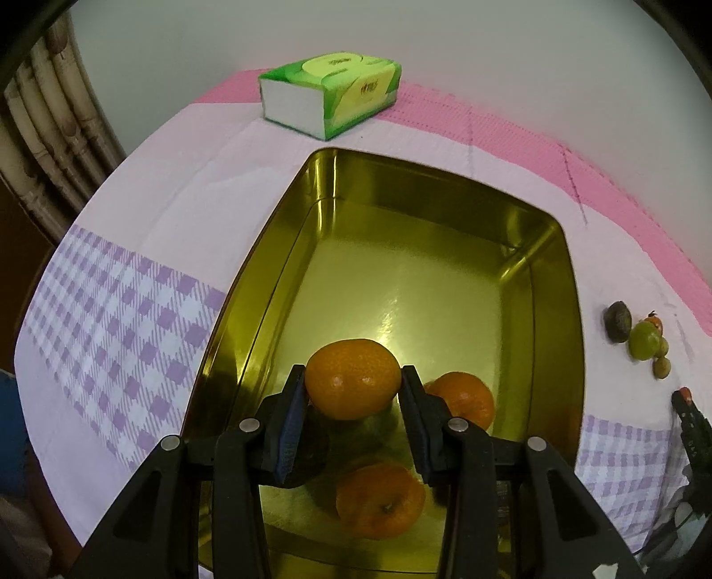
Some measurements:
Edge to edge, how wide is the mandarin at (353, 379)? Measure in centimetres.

3.9 cm

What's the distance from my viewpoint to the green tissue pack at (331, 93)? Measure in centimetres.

18.6 cm

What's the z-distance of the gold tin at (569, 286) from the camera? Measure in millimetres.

125 mm

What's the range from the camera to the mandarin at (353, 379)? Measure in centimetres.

10.2 cm

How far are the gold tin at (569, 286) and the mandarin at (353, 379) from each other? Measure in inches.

5.3 in

